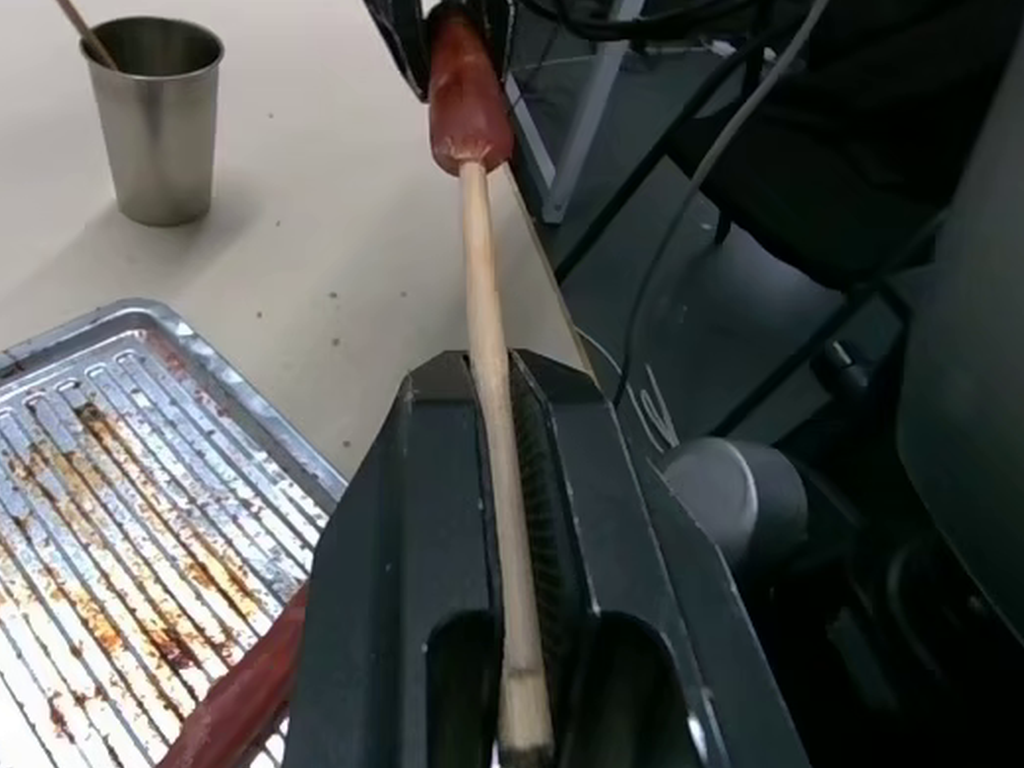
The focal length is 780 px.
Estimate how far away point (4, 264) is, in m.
0.344
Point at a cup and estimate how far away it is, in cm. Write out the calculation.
Location: (158, 115)
Opposite edges: (141, 221), (154, 20)
Apparent size = sqrt((154 - 141)^2 + (221 - 20)^2) = 201 px
Actual size ≈ 9.8 cm
Distance from the camera = focal length * actual size / apparent size = 780 * 9.8 / 201 = 38.0 cm
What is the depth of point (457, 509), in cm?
6.5
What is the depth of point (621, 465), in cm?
7.0
